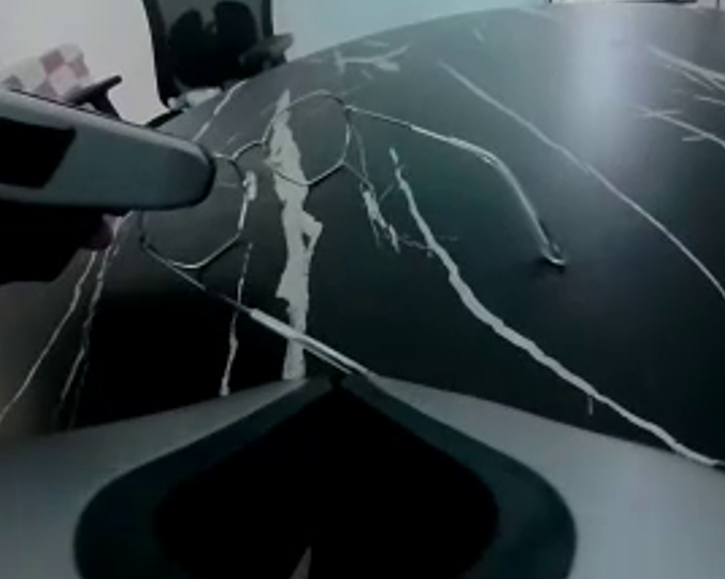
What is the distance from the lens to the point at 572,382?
12.2 centimetres

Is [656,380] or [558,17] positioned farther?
[558,17]

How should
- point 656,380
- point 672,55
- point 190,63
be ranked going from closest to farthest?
point 656,380, point 672,55, point 190,63

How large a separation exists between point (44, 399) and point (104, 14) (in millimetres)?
1846

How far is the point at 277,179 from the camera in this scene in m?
0.232

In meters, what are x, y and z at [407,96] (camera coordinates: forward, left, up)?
(0.276, -0.035, 0.141)

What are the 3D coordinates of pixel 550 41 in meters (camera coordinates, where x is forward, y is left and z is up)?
(0.300, -0.173, 0.211)

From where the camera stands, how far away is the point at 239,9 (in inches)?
39.48

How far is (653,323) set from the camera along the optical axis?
0.413 feet

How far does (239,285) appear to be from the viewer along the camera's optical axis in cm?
17.8

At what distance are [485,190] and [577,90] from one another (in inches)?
5.01

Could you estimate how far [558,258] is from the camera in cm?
15.3

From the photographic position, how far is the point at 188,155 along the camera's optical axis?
0.137 m

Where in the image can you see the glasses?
[528,209]

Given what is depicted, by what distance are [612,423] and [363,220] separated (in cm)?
13.0

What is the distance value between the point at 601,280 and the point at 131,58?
190.5 cm

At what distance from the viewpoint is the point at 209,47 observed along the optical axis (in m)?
1.077

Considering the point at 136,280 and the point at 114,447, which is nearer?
the point at 114,447
